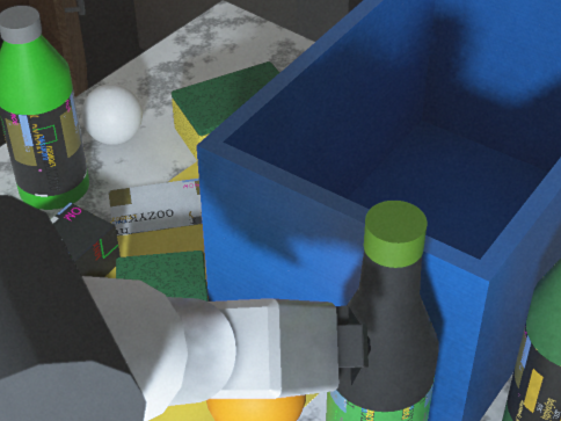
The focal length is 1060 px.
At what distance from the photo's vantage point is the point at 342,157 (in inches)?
32.41

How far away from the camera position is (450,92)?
89.9cm

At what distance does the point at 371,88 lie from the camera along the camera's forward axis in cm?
81.7

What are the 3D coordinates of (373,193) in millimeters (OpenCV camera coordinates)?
(76, -14, 869)

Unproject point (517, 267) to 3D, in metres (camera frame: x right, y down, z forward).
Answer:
(0.136, 0.033, 0.615)

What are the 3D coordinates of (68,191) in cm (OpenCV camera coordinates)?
(-17.1, -1.5, 85.8)

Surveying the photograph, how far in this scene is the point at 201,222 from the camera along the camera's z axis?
849 mm

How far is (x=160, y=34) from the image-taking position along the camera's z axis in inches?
92.27

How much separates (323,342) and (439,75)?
1.578ft

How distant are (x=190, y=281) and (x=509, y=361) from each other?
8.87 inches

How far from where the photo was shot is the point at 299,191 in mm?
625

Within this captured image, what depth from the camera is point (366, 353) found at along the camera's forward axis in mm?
474

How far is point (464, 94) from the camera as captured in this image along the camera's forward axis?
0.892 m

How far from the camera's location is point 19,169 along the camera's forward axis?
84.1 cm
